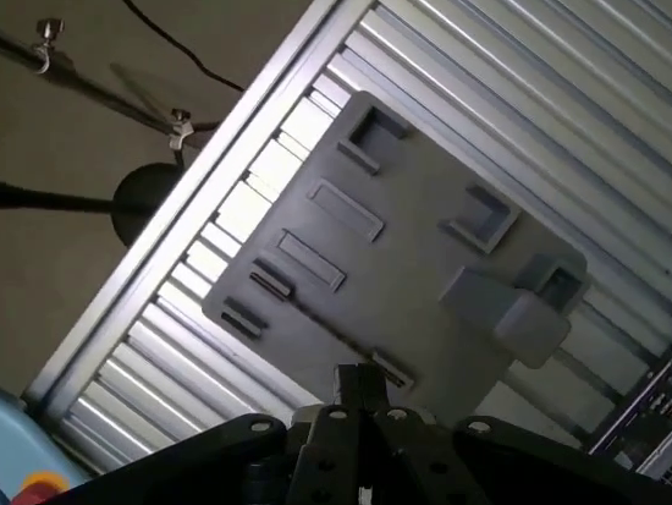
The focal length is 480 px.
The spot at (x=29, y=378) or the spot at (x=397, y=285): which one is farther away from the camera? The spot at (x=29, y=378)
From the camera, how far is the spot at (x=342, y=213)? ~0.353 meters
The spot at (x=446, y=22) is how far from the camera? ~0.358 meters
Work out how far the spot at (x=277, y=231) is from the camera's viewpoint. ~0.356 meters
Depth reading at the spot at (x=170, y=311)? ~0.372 meters
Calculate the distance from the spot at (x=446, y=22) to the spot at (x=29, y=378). ~1.262 meters
